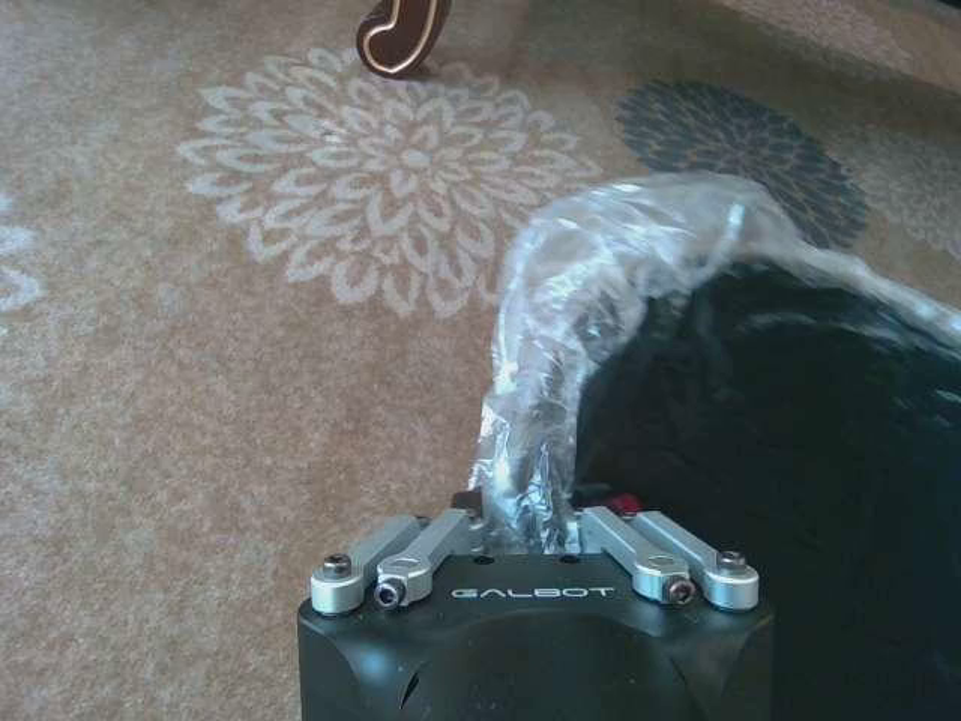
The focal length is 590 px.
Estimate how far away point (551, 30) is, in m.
0.903
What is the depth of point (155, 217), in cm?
51.2
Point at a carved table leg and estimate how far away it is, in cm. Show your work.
Pixel: (401, 35)
Endpoints: (356, 39), (436, 39)
Apparent size = 436 - 356 = 80 px
Physical size ≈ 9.6 cm
Distance from the camera = focal length * physical size / apparent size = 590 * 9.6 / 80 = 70.8 cm
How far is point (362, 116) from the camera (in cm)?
66.6
